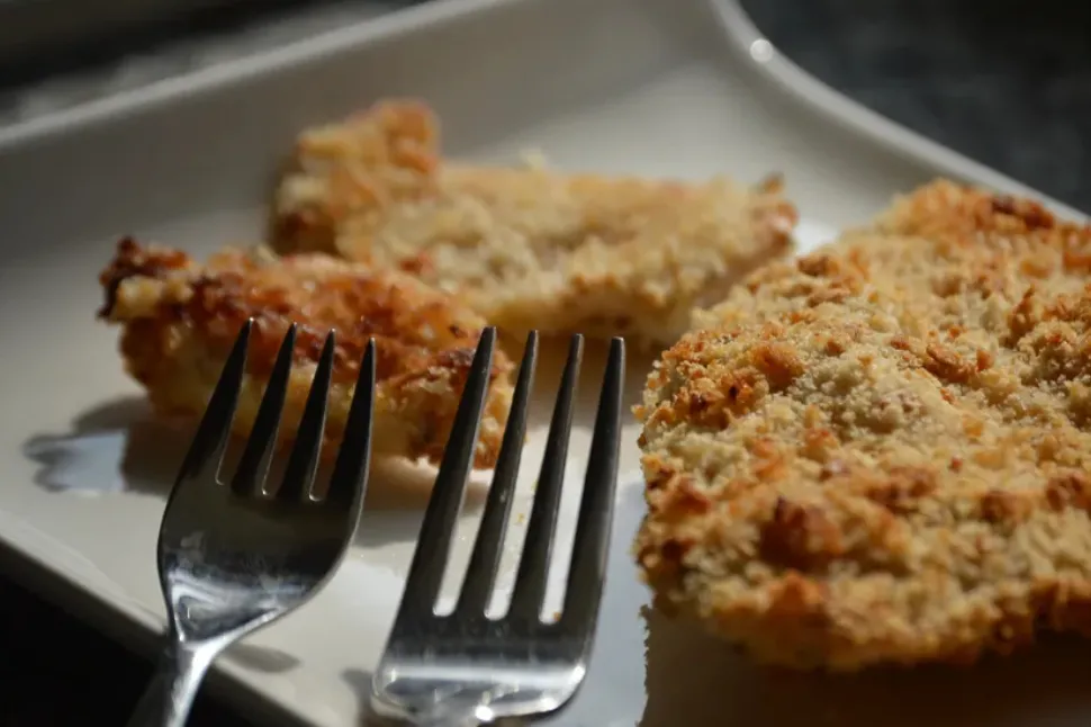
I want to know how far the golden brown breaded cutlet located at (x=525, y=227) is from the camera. Approx. 336 mm
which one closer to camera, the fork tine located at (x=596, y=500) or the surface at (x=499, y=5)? The fork tine located at (x=596, y=500)
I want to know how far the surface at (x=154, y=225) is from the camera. Approx. 337 mm
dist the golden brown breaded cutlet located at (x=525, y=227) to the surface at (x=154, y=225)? Approx. 71 mm
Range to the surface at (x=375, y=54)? Approx. 376 mm
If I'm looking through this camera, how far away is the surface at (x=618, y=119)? Approx. 399 mm
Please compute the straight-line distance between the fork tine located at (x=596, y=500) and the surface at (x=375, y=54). Approx. 154 mm
